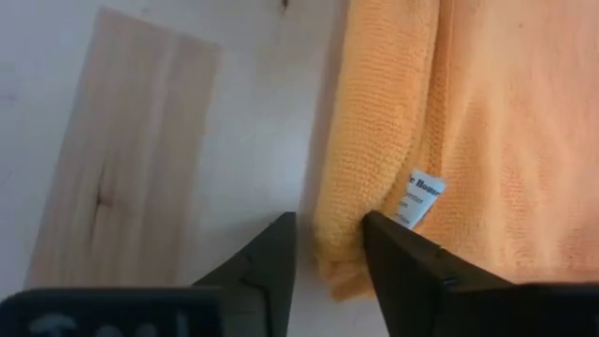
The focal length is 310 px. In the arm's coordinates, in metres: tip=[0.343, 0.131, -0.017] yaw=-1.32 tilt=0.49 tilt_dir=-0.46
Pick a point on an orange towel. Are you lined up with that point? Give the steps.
Orange towel: pixel (466, 106)
Going straight down, the gripper lands at: (329, 221)
Error right in the picture: about 0.051 m
Error up in the picture: about 0.044 m
Picture right, in the arm's axes = (cos(yaw), sin(yaw)) = (cos(-1.32), sin(-1.32)) = (0.248, -0.969)
Picture up, in the arm's axes = (-sin(yaw), cos(yaw)) = (0.969, 0.248)
Move = error right * picture right + error up * picture up = 0.051 * (0.248, -0.969) + 0.044 * (0.969, 0.248) = (0.055, -0.039) m
Target = tip + move = (0.343, 0.131) + (0.055, -0.039) = (0.398, 0.092) m
Distance to move = sqrt(0.055^2 + (-0.039)^2) = 0.067 m
Lined up (within 0.02 m)? 0.067 >= 0.02, so no
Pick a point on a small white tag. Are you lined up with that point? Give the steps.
Small white tag: pixel (425, 186)
Going straight down, the gripper lands at: (329, 221)
Error right in the picture: about 0.028 m
Error up in the picture: about 0.013 m
Picture right, in the arm's axes = (cos(yaw), sin(yaw)) = (cos(-1.32), sin(-1.32)) = (0.248, -0.969)
Picture up, in the arm's axes = (-sin(yaw), cos(yaw)) = (0.969, 0.248)
Move = error right * picture right + error up * picture up = 0.028 * (0.248, -0.969) + 0.013 * (0.969, 0.248) = (0.020, -0.024) m
Target = tip + move = (0.343, 0.131) + (0.020, -0.024) = (0.363, 0.107) m
Distance to move = sqrt(0.020^2 + (-0.024)^2) = 0.031 m
Lined up (within 0.02 m)? 0.031 >= 0.02, so no
